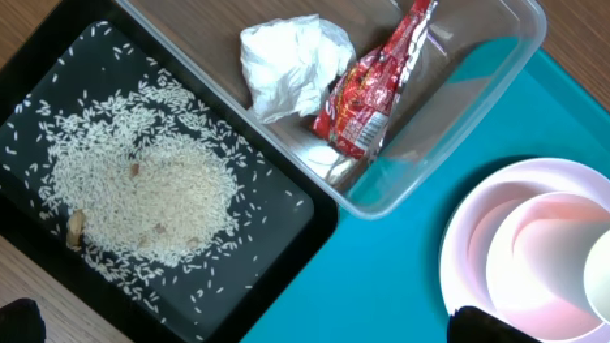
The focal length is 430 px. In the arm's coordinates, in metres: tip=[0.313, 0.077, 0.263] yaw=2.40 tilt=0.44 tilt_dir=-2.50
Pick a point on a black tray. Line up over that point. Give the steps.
Black tray: at (189, 342)
Going straight down, the gripper lands at: (219, 205)
Gap right in the image ≈ -0.025 m
Gap up in the image ≈ -0.119 m
Image right, in the arm's axes = (cos(yaw), sin(yaw)) = (cos(2.40), sin(2.40)) = (-0.737, 0.675)
Image up, in the arm's axes = (-sin(yaw), cos(yaw)) = (-0.675, -0.737)
Move = gap right × image right + gap up × image up = -0.025 × (-0.737, 0.675) + (-0.119) × (-0.675, -0.737) = (0.099, 0.071) m
Goal = tip + move = (0.313, 0.077) + (0.099, 0.071) = (0.412, 0.148) m
Length of the move = √(0.099² + 0.071²) = 0.122 m
Lined up before the move (within 0.02 m)? 0.122 ≥ 0.02, so no
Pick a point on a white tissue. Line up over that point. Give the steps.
White tissue: at (296, 50)
Going straight down, the gripper lands at: (219, 205)
Gap right in the image ≈ 0.053 m
Gap up in the image ≈ 0.119 m
Image right, in the arm's axes = (cos(yaw), sin(yaw)) = (cos(2.40), sin(2.40)) = (-0.737, 0.675)
Image up, in the arm's axes = (-sin(yaw), cos(yaw)) = (-0.675, -0.737)
Move = gap right × image right + gap up × image up = 0.053 × (-0.737, 0.675) + 0.119 × (-0.675, -0.737) = (-0.119, -0.052) m
Goal = tip + move = (0.313, 0.077) + (-0.119, -0.052) = (0.194, 0.025) m
Length of the move = √((-0.119)² + (-0.052)²) = 0.130 m
Lined up before the move (within 0.02 m)? 0.130 ≥ 0.02, so no
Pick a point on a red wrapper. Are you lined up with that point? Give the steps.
Red wrapper: at (352, 120)
Going straight down, the gripper lands at: (219, 205)
Gap right in the image ≈ 0.101 m
Gap up in the image ≈ 0.071 m
Image right, in the arm's axes = (cos(yaw), sin(yaw)) = (cos(2.40), sin(2.40)) = (-0.737, 0.675)
Image up, in the arm's axes = (-sin(yaw), cos(yaw)) = (-0.675, -0.737)
Move = gap right × image right + gap up × image up = 0.101 × (-0.737, 0.675) + 0.071 × (-0.675, -0.737) = (-0.122, 0.016) m
Goal = tip + move = (0.313, 0.077) + (-0.122, 0.016) = (0.191, 0.093) m
Length of the move = √((-0.122)² + 0.016²) = 0.123 m
Lined up (within 0.02 m)? 0.123 ≥ 0.02, so no
